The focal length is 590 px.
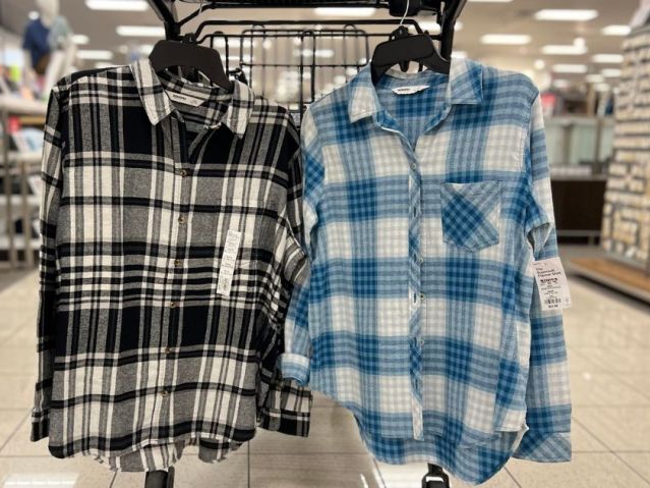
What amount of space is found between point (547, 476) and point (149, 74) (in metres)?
1.83

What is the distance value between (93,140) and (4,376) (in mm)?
1991

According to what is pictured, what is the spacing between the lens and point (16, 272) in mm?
4966

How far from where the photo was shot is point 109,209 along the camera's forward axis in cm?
126

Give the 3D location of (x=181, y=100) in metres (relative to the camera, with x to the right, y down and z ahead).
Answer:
(-0.33, -0.33, 1.33)

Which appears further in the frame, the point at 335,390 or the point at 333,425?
the point at 333,425

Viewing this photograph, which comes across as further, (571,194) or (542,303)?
(571,194)

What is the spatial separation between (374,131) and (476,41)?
12919 mm

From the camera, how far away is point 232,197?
4.40 ft

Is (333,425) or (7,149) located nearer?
(333,425)

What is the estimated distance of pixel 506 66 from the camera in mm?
15049

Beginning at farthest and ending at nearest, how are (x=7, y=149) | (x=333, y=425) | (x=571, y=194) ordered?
1. (x=571, y=194)
2. (x=7, y=149)
3. (x=333, y=425)

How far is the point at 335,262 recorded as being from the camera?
4.60 ft

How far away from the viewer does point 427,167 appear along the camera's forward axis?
1.37 meters

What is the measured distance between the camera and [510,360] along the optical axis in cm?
134

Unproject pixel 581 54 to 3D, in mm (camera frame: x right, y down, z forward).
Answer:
(6405, -4746, 15168)

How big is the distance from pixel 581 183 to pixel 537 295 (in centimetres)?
651

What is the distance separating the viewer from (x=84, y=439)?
50.6 inches

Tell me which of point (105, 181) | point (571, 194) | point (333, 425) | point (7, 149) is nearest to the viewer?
point (105, 181)

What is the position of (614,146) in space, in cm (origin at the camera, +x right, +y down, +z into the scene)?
(258, -87, 542)

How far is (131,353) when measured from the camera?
1.31 metres

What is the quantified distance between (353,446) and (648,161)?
389 centimetres

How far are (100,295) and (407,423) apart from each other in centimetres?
77
